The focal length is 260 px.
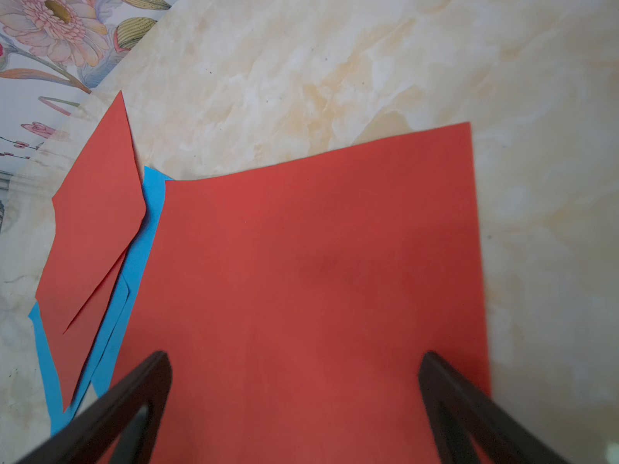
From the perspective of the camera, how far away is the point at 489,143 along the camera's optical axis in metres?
0.100

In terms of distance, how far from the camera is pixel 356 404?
0.347 feet

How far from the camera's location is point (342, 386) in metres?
0.110

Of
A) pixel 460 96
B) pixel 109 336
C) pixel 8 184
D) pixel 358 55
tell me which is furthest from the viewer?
pixel 8 184

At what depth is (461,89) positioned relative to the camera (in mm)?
107

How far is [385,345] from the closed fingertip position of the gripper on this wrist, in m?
0.035

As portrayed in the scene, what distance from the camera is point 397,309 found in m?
0.103

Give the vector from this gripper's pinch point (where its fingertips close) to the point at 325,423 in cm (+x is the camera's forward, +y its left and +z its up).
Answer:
(1.5, -1.1, -2.7)

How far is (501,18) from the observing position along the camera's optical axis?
4.08 inches

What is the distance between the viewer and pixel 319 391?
115 millimetres

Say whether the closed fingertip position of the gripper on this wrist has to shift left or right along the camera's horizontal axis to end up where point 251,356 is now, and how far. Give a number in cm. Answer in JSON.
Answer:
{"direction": "left", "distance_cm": 2.6}

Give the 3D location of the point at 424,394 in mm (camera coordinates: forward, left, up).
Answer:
(97, -41, -54)

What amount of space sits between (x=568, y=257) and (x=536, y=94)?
0.054 meters

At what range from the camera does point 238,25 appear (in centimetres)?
19.3

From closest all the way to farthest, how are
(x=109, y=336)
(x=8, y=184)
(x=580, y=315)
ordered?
(x=580, y=315) → (x=109, y=336) → (x=8, y=184)

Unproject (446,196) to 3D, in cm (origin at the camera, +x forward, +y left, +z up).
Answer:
(10.2, -5.2, 1.3)

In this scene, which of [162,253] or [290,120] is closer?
[290,120]

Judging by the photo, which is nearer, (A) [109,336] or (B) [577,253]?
(B) [577,253]

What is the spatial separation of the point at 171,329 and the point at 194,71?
19.6 centimetres

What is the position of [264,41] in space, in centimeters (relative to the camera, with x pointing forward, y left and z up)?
(17.5, 3.2, 12.3)

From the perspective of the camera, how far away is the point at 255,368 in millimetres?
134

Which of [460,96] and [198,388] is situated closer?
[460,96]

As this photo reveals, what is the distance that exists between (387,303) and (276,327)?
0.056m

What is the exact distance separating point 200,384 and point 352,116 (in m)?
0.165

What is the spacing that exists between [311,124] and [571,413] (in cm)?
14.4

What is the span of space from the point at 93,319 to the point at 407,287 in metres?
0.285

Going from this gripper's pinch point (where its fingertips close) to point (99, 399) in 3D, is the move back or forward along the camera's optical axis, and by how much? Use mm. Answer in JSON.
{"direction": "back", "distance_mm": 27}
